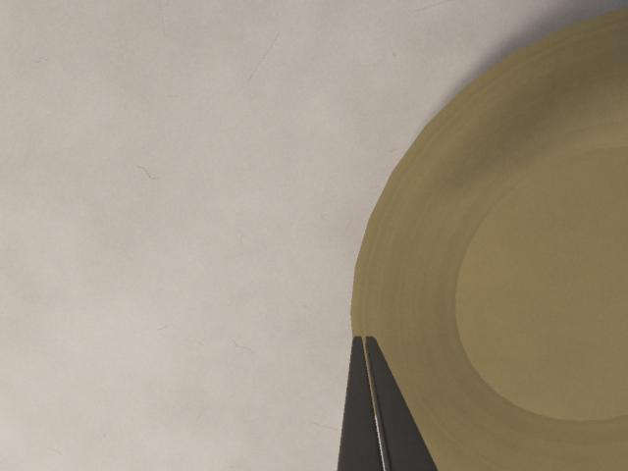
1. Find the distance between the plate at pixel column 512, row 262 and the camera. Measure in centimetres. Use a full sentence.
The photo places the plate at pixel column 512, row 262 at a depth of 16.6 cm.
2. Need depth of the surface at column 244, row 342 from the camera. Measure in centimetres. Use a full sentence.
Along the camera's viewing axis, the surface at column 244, row 342 is 18.1 cm out.
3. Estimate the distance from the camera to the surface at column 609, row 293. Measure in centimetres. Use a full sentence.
Seen from the camera, the surface at column 609, row 293 lies at a depth of 16.8 cm.
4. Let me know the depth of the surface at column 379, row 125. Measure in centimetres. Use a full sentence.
Measured from the camera, the surface at column 379, row 125 is 15.8 cm away.
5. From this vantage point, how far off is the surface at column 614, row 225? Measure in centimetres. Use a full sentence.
The surface at column 614, row 225 sits 16.1 cm from the camera.
